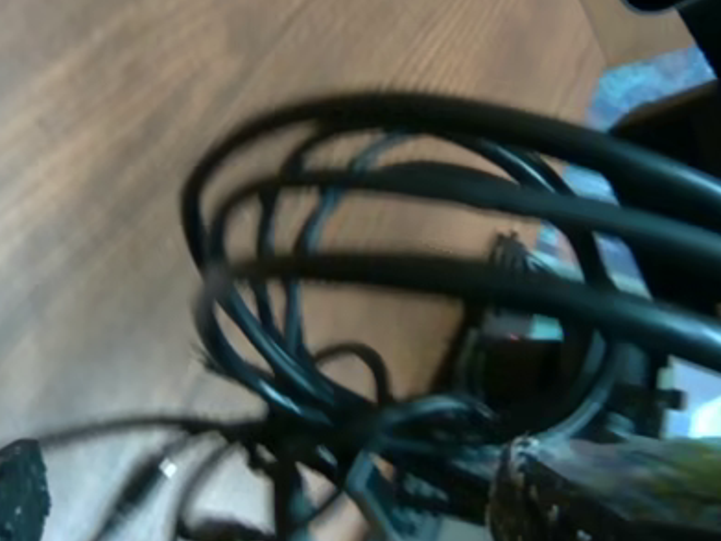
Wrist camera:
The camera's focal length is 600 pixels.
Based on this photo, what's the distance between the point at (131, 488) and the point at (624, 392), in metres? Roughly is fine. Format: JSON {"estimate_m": 0.31}
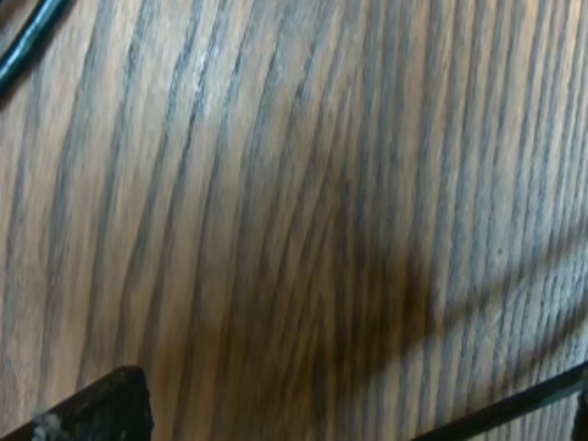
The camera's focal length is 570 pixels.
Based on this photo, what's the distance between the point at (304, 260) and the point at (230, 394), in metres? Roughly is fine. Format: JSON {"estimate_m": 0.03}
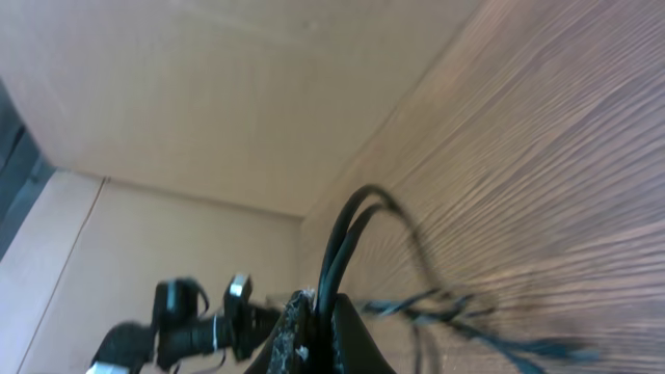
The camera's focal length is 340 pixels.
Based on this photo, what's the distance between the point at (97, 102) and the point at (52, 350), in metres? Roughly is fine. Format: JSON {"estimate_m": 0.65}
